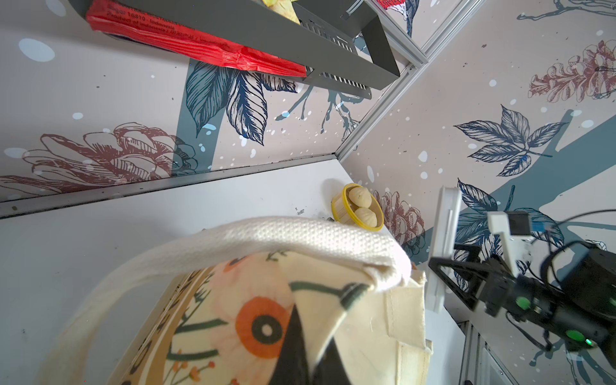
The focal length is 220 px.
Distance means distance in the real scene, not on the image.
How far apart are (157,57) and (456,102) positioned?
761mm

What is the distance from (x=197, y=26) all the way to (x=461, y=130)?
2.488 ft

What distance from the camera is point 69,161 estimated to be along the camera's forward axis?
0.33 metres

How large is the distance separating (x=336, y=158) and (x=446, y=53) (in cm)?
48.9

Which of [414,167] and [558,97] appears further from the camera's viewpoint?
[414,167]

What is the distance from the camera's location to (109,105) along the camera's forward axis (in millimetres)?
308

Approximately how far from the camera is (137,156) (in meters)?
0.39

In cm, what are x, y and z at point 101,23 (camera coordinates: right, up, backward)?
(-11.8, 8.8, -12.4)

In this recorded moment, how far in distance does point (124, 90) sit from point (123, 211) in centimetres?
18.7

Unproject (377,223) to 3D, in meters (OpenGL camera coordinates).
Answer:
(0.225, -0.104, -0.688)

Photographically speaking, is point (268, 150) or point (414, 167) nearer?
point (268, 150)

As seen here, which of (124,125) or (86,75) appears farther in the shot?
(124,125)

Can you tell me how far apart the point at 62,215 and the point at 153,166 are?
14.6 cm

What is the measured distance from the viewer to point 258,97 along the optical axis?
0.46 metres

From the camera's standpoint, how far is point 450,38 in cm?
64.1

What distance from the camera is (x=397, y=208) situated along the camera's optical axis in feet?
2.76

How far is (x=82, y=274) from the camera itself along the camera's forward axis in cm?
29.8

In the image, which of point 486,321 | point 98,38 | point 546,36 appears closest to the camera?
point 98,38

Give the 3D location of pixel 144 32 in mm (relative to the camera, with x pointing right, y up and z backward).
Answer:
(-104, 94, -139)

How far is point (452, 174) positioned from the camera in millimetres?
700

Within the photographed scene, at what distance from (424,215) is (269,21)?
79.4 cm

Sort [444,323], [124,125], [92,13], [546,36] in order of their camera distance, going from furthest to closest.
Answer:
1. [444,323]
2. [546,36]
3. [124,125]
4. [92,13]

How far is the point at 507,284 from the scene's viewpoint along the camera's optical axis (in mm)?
315
